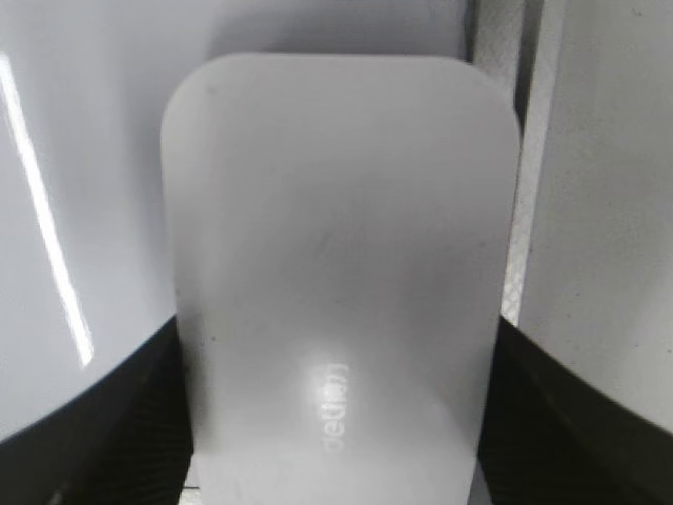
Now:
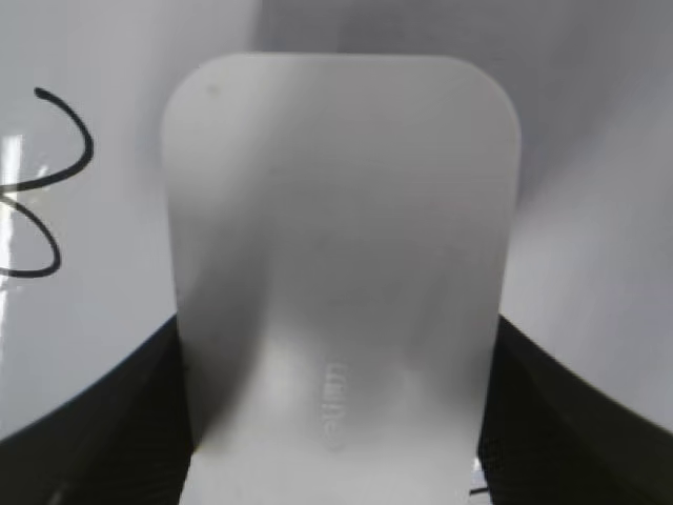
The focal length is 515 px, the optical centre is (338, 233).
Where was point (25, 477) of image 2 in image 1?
on the gripper
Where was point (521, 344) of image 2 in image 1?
on the gripper
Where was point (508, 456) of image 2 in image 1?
on the gripper
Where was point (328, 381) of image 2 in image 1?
moved
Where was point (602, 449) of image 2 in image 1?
on the gripper
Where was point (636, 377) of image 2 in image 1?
out of view
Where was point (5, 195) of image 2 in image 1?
out of view
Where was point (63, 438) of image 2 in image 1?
on the gripper
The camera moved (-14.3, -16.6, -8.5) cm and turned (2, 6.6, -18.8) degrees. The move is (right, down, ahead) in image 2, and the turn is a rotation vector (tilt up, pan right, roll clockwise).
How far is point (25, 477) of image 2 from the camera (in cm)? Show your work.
In image 1: it moves with the camera, so can't triangulate
Estimated depth: about 6.2 cm
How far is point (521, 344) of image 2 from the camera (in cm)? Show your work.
In image 1: it moves with the camera, so can't triangulate
Estimated depth: about 9.7 cm
